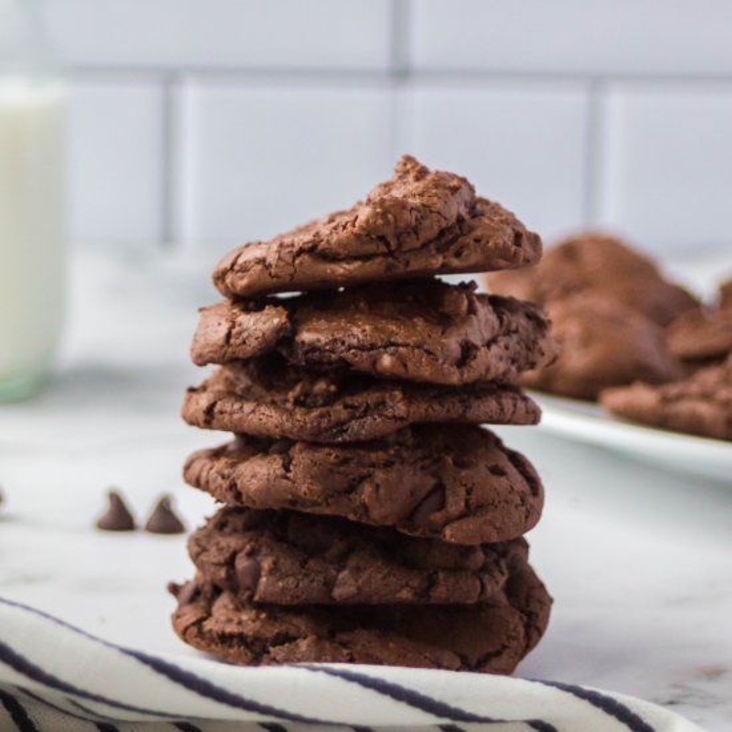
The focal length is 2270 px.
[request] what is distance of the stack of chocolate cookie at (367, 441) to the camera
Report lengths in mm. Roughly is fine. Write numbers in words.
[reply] four hundred twenty-three millimetres
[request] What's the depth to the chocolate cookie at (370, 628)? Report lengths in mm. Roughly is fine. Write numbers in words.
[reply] four hundred thirty-four millimetres
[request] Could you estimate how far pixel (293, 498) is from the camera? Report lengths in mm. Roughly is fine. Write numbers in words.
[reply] four hundred nineteen millimetres
